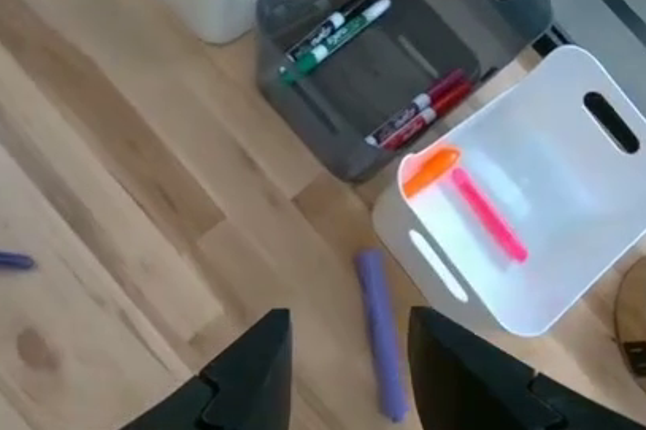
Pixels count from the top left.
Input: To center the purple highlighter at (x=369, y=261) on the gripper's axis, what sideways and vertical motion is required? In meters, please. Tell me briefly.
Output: Move the gripper 0.035 meters right and 0.092 meters down.
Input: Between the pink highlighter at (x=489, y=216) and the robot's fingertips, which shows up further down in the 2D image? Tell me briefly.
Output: In the 2D image, the robot's fingertips appear further down.
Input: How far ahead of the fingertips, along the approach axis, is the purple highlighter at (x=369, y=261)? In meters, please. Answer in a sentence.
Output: Projected onto the approach axis, the distance from the fingertips to the purple highlighter at (x=369, y=261) comes to 0.251 meters.
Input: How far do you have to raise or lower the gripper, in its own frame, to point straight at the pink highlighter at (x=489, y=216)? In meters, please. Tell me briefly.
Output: The gripper should go 0.070 meters down.
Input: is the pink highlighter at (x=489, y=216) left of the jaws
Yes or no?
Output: no
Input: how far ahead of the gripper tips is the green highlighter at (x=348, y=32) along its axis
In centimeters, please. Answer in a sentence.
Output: The green highlighter at (x=348, y=32) lies ahead of the gripper tips, along the gripper axis, by 35.4 centimeters.
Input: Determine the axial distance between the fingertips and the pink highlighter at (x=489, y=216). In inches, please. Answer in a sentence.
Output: The remaining forward travel before the fingers are even with the pink highlighter at (x=489, y=216) is 11.4 inches.
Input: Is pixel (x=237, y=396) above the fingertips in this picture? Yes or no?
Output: No.
